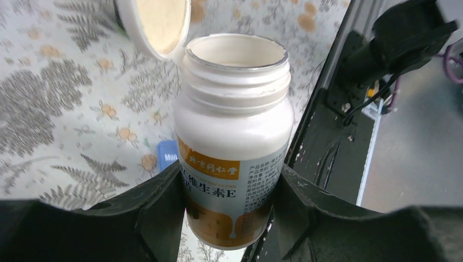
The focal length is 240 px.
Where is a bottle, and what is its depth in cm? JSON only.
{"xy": [233, 114], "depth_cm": 7.6}
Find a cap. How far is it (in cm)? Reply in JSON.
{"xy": [159, 41], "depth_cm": 7.7}
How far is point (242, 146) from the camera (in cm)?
7.9
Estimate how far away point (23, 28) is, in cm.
27.0
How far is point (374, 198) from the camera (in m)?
0.373
